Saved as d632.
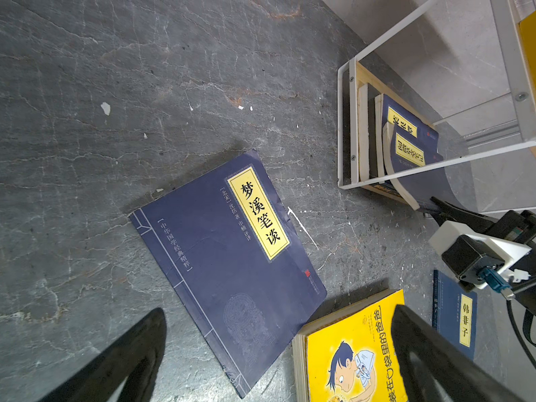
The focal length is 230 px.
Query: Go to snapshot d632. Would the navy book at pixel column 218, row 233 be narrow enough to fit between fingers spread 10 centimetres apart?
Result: No
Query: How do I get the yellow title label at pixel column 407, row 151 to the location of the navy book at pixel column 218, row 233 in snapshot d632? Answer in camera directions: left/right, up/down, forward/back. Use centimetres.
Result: Left by 25.7 centimetres, down by 9.6 centimetres and back by 12.8 centimetres
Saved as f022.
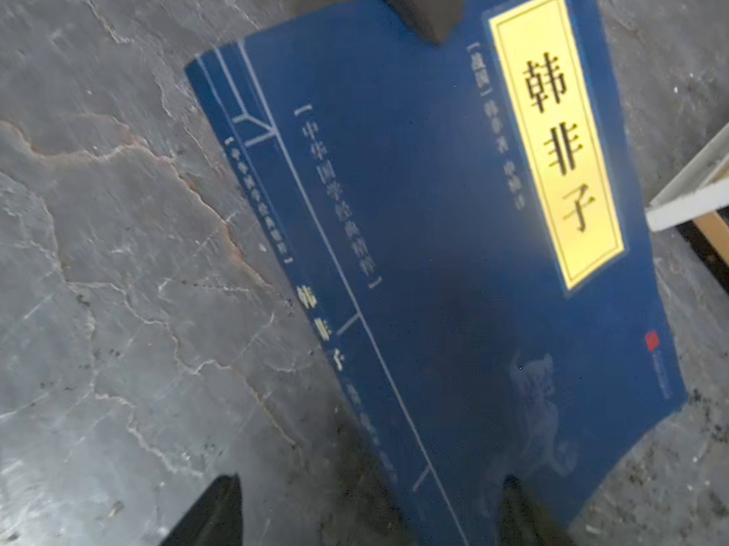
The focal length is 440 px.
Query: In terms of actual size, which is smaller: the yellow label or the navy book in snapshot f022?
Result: The yellow label
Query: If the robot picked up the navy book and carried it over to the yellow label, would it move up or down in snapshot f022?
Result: Up
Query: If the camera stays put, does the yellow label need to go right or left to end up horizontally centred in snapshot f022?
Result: Left
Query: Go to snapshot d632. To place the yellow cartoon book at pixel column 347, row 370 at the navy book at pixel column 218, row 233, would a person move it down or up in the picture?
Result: Up
